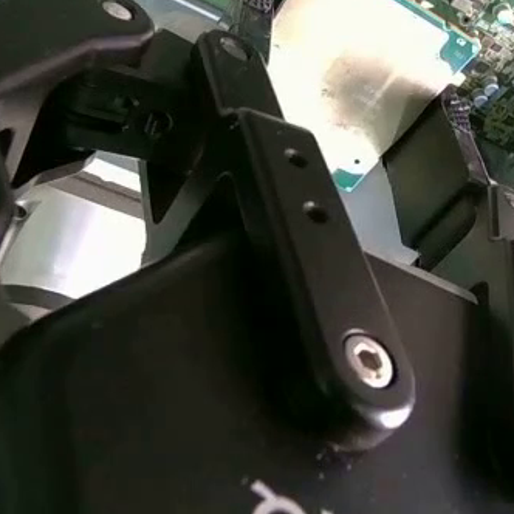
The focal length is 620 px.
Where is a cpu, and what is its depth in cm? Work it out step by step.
Pixel: (361, 68)
Edge pixels: (282, 7), (409, 124)
Apparent span = sqrt((409 - 282)^2 + (124 - 7)^2) = 173 px
Actual span ≈ 4.4 cm
Depth = focal length * actual span / apparent span = 620 * 4.4 / 173 = 15.8 cm
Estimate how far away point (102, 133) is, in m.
0.11
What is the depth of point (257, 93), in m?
0.11
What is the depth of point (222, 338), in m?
0.07
